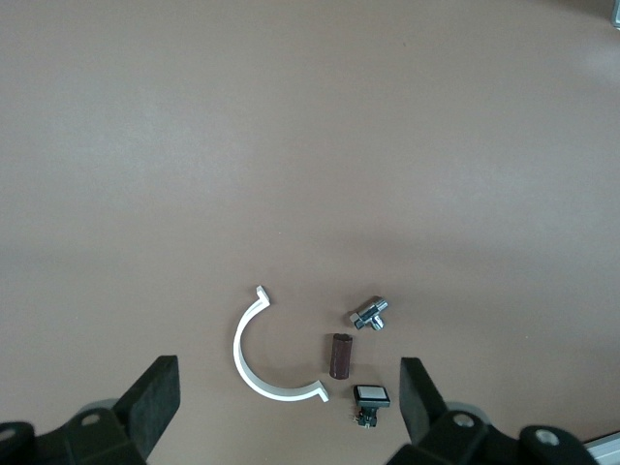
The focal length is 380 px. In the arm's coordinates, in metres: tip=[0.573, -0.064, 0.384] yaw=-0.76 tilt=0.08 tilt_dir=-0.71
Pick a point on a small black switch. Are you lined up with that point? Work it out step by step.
Small black switch: pixel (371, 397)
Spot straight below the gripper: (285, 257)
Gap right in the picture ≈ 0.123 m
Gap up in the picture ≈ -0.213 m
Picture right, in the arm's axes = (cos(yaw), sin(yaw)) = (cos(-0.76), sin(-0.76)) = (0.725, -0.689)
Picture up, in the arm's axes = (-sin(yaw), cos(yaw)) = (0.689, 0.725)
Move = gap right * picture right + gap up * picture up = 0.123 * (0.725, -0.689) + (-0.213) * (0.689, 0.725) = (-0.058, -0.239) m
Target = tip + move = (0.573, -0.064) + (-0.058, -0.239) = (0.515, -0.303) m
Distance to move = sqrt((-0.058)^2 + (-0.239)^2) = 0.246 m
Lined up (within 0.02 m)? 0.246 >= 0.02, so no
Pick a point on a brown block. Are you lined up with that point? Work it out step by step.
Brown block: pixel (340, 355)
Spot straight below the gripper: (285, 257)
Gap right in the picture ≈ 0.077 m
Gap up in the picture ≈ -0.145 m
Picture right, in the arm's axes = (cos(yaw), sin(yaw)) = (cos(-0.76), sin(-0.76)) = (0.725, -0.689)
Picture up, in the arm's axes = (-sin(yaw), cos(yaw)) = (0.689, 0.725)
Move = gap right * picture right + gap up * picture up = 0.077 * (0.725, -0.689) + (-0.145) * (0.689, 0.725) = (-0.044, -0.158) m
Target = tip + move = (0.573, -0.064) + (-0.044, -0.158) = (0.529, -0.222) m
Distance to move = sqrt((-0.044)^2 + (-0.158)^2) = 0.164 m
Lined up (within 0.02 m)? 0.164 >= 0.02, so no
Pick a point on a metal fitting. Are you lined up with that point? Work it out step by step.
Metal fitting: pixel (368, 312)
Spot straight below the gripper: (285, 257)
Gap right in the picture ≈ 0.120 m
Gap up in the picture ≈ -0.084 m
Picture right, in the arm's axes = (cos(yaw), sin(yaw)) = (cos(-0.76), sin(-0.76)) = (0.725, -0.689)
Picture up, in the arm's axes = (-sin(yaw), cos(yaw)) = (0.689, 0.725)
Move = gap right * picture right + gap up * picture up = 0.120 * (0.725, -0.689) + (-0.084) * (0.689, 0.725) = (0.029, -0.144) m
Target = tip + move = (0.573, -0.064) + (0.029, -0.144) = (0.602, -0.208) m
Distance to move = sqrt(0.029^2 + (-0.144)^2) = 0.147 m
Lined up (within 0.02 m)? 0.147 >= 0.02, so no
